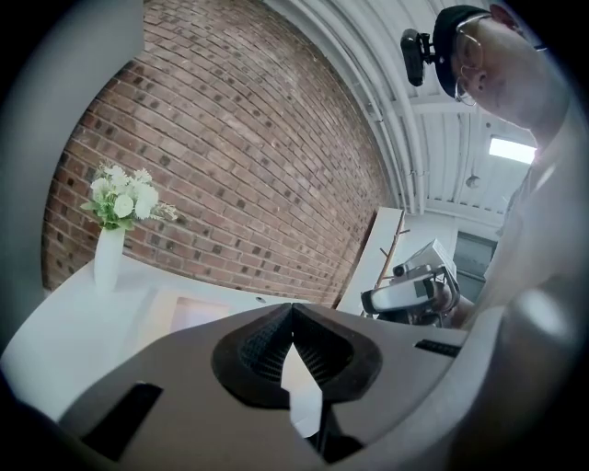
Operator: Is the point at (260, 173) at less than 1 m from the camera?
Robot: Yes
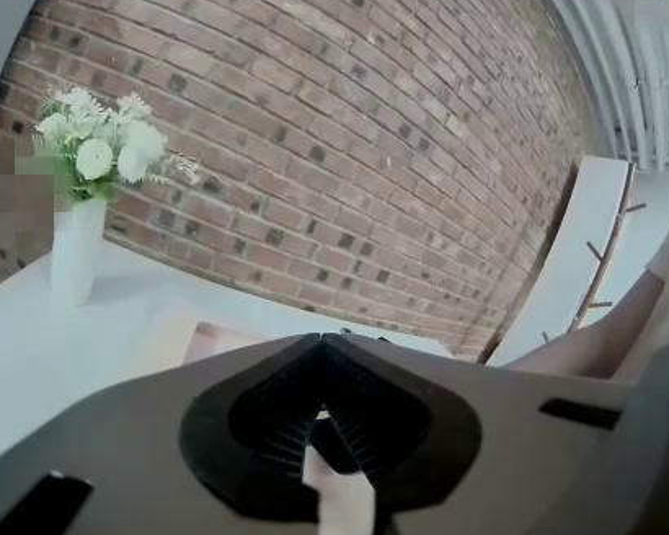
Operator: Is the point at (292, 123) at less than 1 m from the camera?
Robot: Yes
